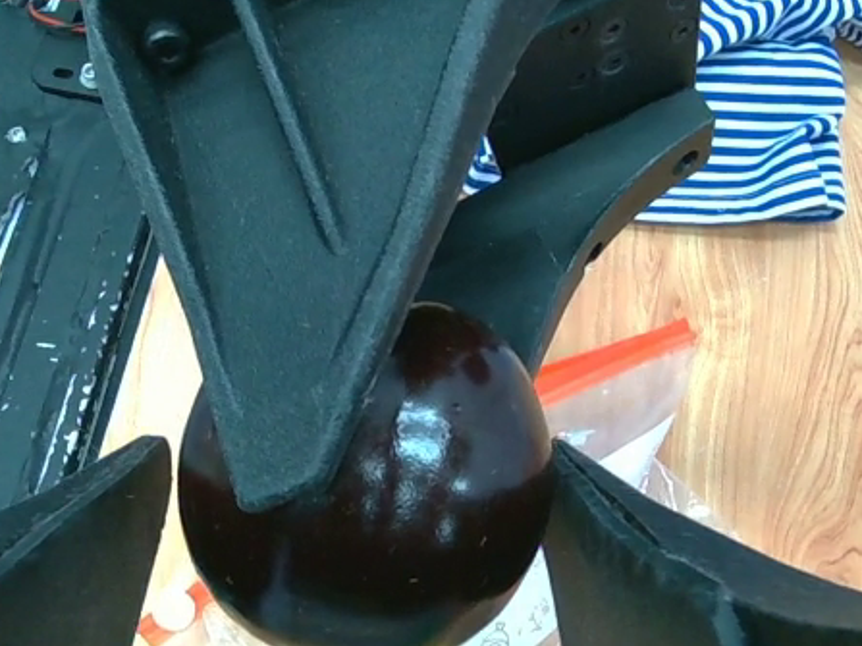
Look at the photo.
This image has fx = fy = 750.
The side of the image the black fruit @ (384, 567) must move toward to reach the white label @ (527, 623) is the right.
the depth move for the white label to reach the black fruit @ (384, 567), relative to the camera, is closer
